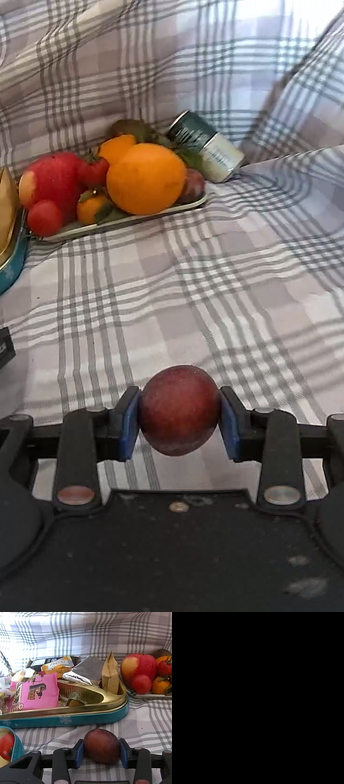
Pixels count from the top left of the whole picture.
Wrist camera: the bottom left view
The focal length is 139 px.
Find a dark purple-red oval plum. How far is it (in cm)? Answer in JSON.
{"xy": [102, 748], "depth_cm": 12.7}
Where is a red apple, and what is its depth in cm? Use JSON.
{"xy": [138, 669], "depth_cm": 23.2}
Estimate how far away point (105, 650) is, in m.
0.34
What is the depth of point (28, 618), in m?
0.22
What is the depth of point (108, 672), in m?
0.21
